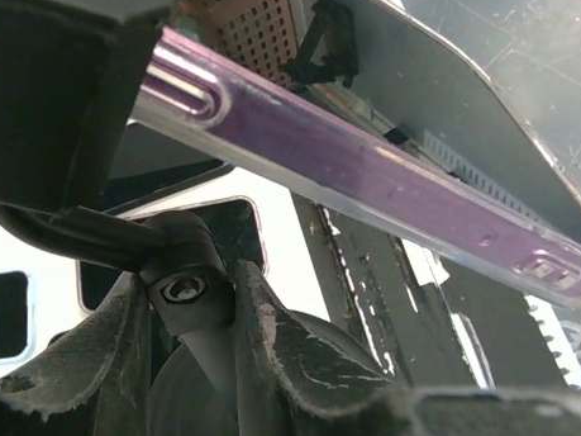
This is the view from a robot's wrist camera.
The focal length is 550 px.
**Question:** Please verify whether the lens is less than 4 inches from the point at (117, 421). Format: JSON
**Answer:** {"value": true}

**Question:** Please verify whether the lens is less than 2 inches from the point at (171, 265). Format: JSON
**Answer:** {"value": false}

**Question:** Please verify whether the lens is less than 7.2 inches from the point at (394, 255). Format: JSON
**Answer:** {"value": false}

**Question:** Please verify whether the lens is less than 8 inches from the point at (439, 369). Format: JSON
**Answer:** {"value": false}

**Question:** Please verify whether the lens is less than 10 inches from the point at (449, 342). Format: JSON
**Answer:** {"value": false}

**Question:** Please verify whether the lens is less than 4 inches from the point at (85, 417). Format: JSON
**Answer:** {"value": true}

